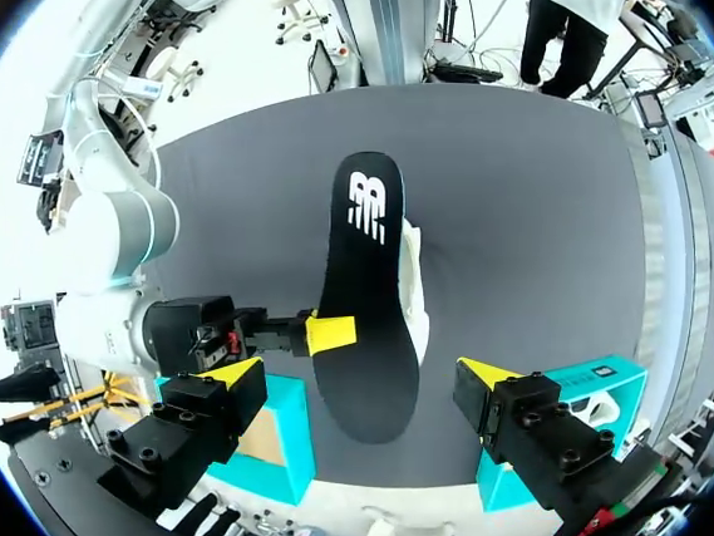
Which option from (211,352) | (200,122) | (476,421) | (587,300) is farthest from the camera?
(200,122)

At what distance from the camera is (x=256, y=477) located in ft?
1.600

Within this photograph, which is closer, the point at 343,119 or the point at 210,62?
the point at 343,119

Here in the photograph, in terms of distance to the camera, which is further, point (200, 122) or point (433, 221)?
point (200, 122)

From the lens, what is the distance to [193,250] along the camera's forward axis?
1.959 feet

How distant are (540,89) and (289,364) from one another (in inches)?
70.74

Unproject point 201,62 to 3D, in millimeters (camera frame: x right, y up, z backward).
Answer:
(-1448, 1875, -1557)

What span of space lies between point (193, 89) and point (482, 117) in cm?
231.4

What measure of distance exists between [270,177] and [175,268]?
37.7 centimetres

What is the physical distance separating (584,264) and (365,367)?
546 mm

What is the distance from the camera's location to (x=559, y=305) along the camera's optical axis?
1.442 ft

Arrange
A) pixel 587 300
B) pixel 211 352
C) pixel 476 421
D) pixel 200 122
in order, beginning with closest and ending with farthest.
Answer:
pixel 476 421
pixel 211 352
pixel 587 300
pixel 200 122

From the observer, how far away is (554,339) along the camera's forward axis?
44.1 cm

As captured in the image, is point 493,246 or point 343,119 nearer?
point 493,246

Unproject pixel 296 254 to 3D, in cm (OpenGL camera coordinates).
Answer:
(-12.5, 2.8, -54.0)

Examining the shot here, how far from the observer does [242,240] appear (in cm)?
56.6

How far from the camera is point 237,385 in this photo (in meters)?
0.084

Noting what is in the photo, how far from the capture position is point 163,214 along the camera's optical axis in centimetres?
28.5

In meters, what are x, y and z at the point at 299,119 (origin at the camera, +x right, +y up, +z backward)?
(-0.136, 0.345, -0.541)

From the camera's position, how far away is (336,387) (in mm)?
210

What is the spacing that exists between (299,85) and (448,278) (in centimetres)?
155.0

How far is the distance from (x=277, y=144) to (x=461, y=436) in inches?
31.07

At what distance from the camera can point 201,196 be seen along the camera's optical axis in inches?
23.35
